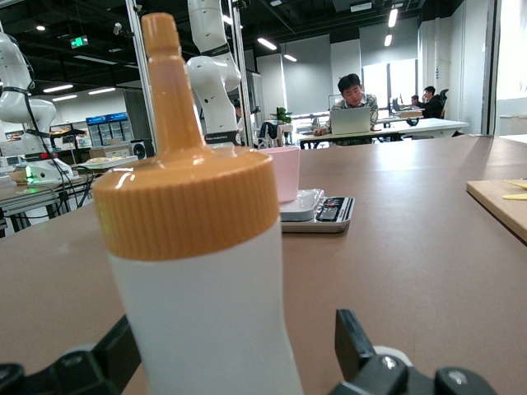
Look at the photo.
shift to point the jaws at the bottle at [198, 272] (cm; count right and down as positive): -1, -5
